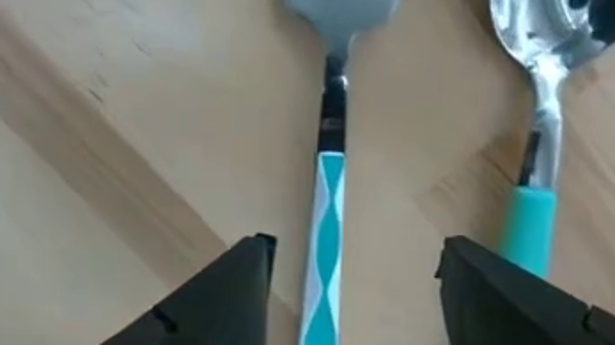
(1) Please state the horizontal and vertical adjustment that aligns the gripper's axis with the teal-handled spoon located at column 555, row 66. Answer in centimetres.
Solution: right 4.7 cm, up 3.1 cm
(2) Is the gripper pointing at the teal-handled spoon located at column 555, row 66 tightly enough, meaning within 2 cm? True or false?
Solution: false
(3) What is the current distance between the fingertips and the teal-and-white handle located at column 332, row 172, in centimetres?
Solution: 3.6 cm
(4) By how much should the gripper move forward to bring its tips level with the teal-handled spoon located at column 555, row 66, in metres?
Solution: 0.040 m
